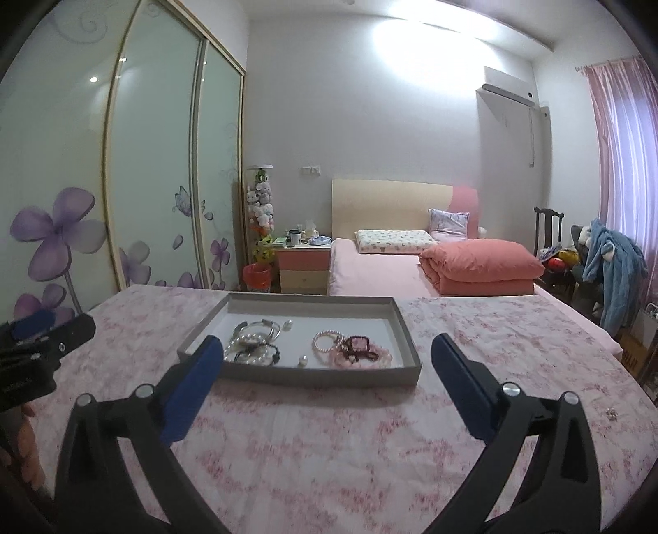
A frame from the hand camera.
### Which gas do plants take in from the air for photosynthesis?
Carbon dioxide

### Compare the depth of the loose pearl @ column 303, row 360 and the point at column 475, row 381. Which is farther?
loose pearl @ column 303, row 360

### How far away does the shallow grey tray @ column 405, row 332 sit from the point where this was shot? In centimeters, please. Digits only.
37.0

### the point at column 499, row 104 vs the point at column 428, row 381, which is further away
point at column 499, row 104

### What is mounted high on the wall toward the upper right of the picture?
A white air conditioner

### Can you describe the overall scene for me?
This is a bright bedroom with a pink bed against the far wall and flower-decorated sliding wardrobe doors on the left. In the foreground, a tray of jewelry and hair accessories sits on a surface covered with a pink and white patterned cloth. Dark gripper jaws with blue pads reach in from the bottom corners.

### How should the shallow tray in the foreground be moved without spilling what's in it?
Grip it firmly by its rim and keep it level so the small loose beads don't roll around or fall out.

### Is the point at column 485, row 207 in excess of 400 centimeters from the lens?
No

